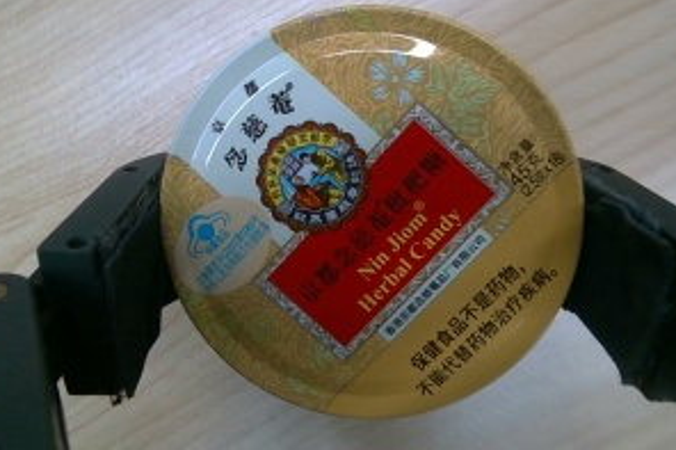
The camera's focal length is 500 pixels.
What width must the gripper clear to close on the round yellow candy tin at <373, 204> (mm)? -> About 62 millimeters.
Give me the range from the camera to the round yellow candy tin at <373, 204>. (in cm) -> About 7.2 centimeters.
